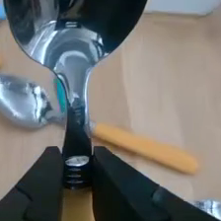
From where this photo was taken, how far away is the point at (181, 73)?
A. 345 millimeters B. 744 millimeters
A. 345 millimeters
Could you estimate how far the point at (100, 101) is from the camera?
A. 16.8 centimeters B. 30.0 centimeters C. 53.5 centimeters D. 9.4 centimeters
B. 30.0 centimeters
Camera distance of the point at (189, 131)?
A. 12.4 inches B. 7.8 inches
A. 12.4 inches
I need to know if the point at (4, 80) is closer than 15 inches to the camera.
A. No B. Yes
B. Yes
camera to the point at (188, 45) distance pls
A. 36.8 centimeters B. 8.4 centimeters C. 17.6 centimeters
A. 36.8 centimeters
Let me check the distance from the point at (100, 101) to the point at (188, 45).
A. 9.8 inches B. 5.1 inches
B. 5.1 inches
